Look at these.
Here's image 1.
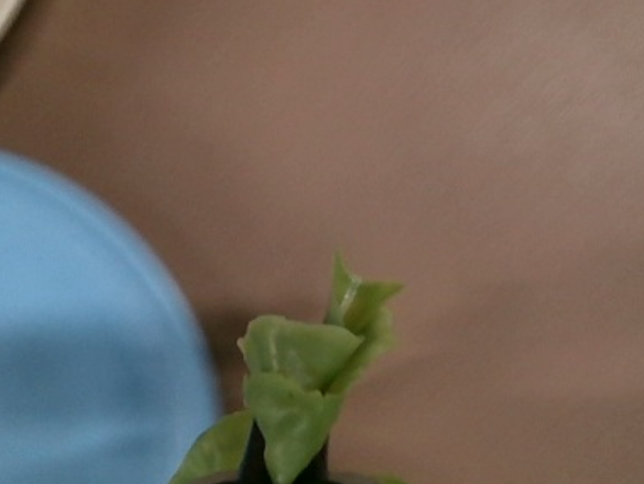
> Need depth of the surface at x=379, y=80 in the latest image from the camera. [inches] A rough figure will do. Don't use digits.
nine inches
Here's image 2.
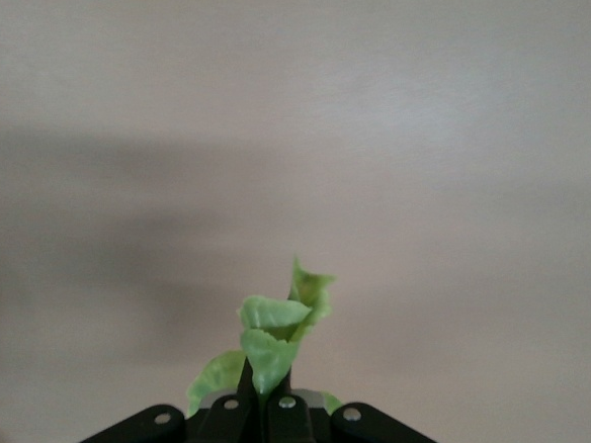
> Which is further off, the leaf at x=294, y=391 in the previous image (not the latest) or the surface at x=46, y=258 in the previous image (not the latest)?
the surface at x=46, y=258 in the previous image (not the latest)
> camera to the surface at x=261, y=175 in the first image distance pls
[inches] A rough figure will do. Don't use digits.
nine inches
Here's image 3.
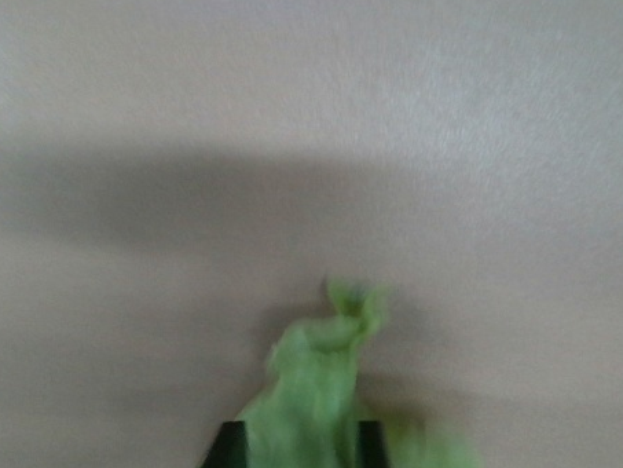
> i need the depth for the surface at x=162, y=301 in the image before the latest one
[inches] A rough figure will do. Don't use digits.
thirteen inches
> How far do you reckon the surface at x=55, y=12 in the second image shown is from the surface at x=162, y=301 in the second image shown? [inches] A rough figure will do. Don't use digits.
nine inches
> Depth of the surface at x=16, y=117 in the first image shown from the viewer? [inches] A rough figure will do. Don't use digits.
nine inches
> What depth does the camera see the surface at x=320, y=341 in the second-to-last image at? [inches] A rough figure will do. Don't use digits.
fourteen inches
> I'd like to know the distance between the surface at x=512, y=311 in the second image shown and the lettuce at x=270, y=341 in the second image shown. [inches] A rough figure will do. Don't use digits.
twelve inches
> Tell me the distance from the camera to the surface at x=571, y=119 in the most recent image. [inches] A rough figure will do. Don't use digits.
six inches
